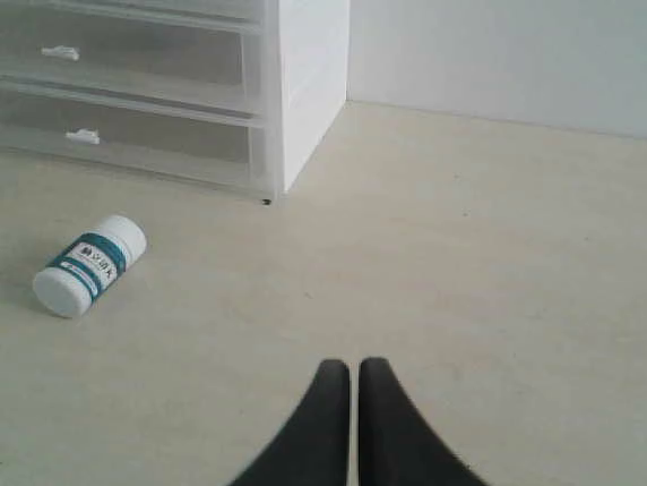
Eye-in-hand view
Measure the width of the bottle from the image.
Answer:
0.035 m
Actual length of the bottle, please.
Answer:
0.077 m
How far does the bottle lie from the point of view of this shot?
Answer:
0.369 m
